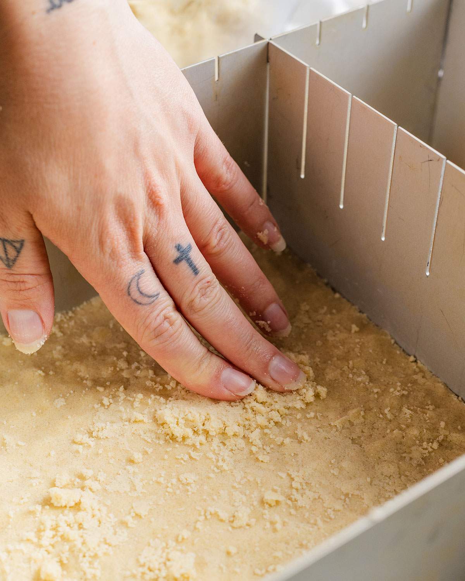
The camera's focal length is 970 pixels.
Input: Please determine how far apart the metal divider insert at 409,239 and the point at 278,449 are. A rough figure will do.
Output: A string stretched from the metal divider insert at 409,239 to the point at 278,449 would measure 11 centimetres.
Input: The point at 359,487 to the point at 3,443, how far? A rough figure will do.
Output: The segment joining the point at 359,487 and the point at 3,443 has a length of 14 centimetres.
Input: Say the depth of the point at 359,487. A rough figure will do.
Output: In camera coordinates, the point at 359,487 has a depth of 37 centimetres.
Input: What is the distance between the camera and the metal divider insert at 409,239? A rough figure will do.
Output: The distance from the camera to the metal divider insert at 409,239 is 41 centimetres.
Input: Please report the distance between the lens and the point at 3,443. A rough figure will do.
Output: From the viewpoint of this photo, the point at 3,443 is 39 centimetres away.
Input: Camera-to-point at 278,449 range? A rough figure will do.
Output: The point at 278,449 has a depth from the camera of 38 centimetres.
